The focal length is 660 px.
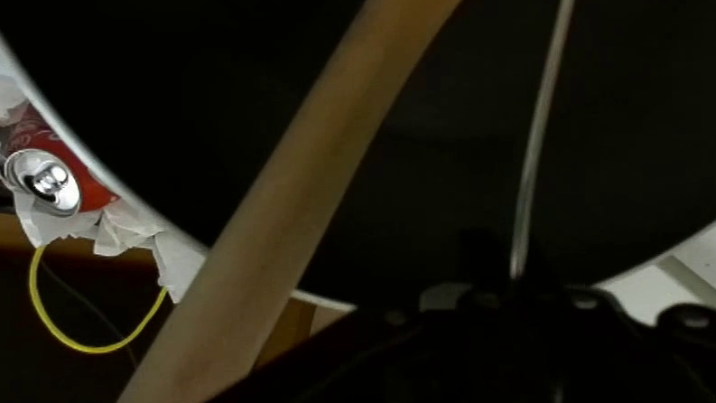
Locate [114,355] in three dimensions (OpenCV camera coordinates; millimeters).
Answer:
(-530, 335, 1456)

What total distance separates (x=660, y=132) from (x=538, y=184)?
45mm

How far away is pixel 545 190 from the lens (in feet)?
0.717

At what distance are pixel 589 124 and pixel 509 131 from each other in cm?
2.9

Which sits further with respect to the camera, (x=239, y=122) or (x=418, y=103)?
(x=418, y=103)

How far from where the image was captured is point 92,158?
14.2 centimetres

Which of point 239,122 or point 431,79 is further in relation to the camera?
point 431,79

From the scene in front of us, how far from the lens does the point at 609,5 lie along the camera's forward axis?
219 mm

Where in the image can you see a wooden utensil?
[300, 173]

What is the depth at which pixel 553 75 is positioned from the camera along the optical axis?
21.7 cm

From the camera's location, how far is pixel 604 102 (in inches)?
8.85

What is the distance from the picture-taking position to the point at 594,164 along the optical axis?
0.723 ft

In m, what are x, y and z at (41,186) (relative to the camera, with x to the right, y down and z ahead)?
(-0.214, -0.010, 0.456)

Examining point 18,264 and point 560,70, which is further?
point 18,264

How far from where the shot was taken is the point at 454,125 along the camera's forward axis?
21.4cm

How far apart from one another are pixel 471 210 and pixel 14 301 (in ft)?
4.392

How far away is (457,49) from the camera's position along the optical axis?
206 millimetres
